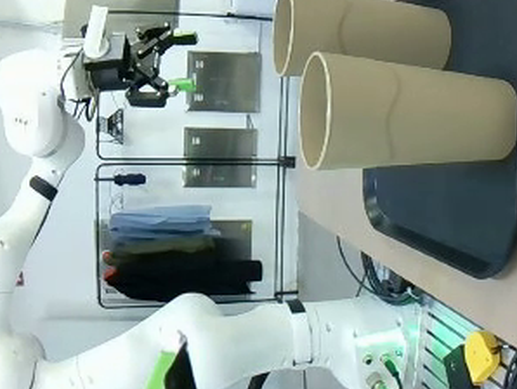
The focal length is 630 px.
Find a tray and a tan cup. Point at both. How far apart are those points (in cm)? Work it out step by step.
Tray: pixel (458, 212), depth ≈ 57.4 cm
Tan cup: pixel (316, 19), depth ≈ 55.2 cm
Difference across the image ≈ 21.6 cm
Depth difference = 57.4 - 55.2 = 2.2 cm
Distance = sqrt(difference across the image^2 + depth difference^2) = sqrt(21.6^2 + 2.2^2) = 21.7 cm
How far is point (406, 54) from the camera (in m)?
0.575
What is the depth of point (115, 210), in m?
4.087
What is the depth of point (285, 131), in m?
4.467
